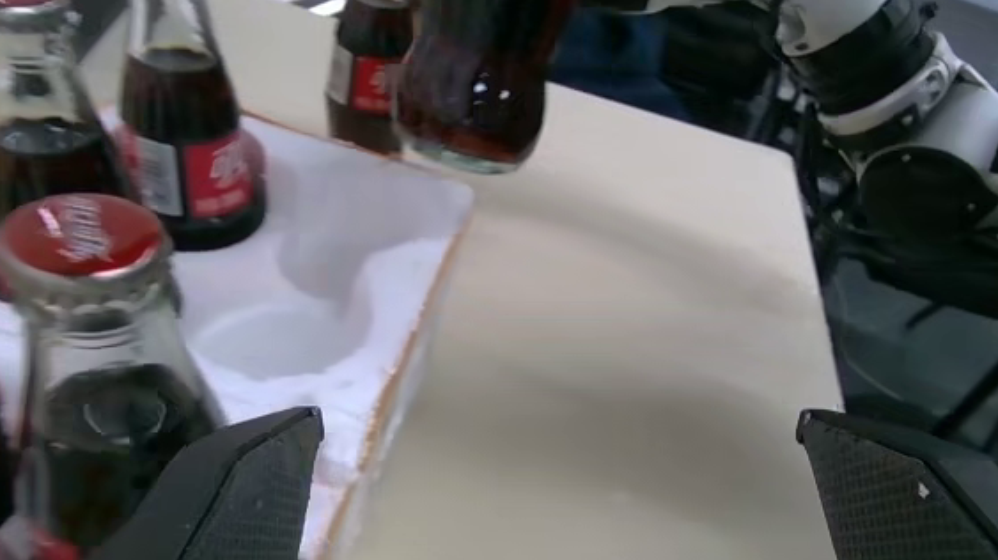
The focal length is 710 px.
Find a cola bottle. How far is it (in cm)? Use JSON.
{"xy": [185, 146], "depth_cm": 28.2}
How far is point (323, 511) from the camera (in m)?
0.194
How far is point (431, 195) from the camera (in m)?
0.319
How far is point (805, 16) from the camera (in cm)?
31.4
